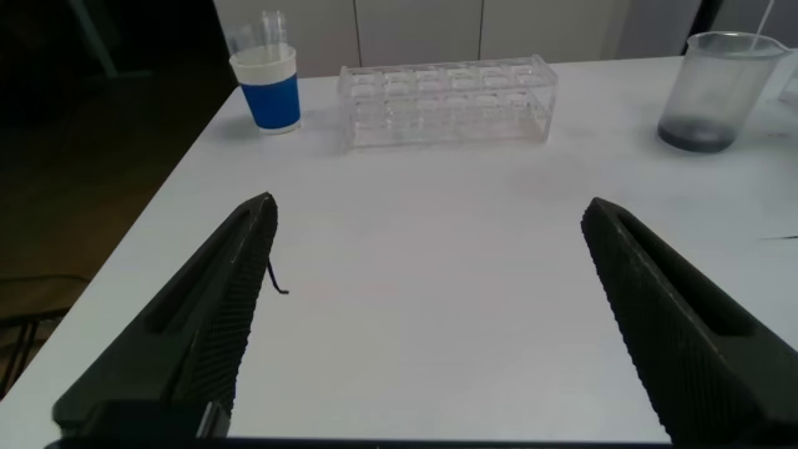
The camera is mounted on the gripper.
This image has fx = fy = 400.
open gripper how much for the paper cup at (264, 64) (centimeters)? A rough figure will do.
Roughly 6 centimeters
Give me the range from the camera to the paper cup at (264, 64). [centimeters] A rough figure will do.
Roughly 46 centimeters
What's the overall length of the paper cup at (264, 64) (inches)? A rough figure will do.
Roughly 4 inches
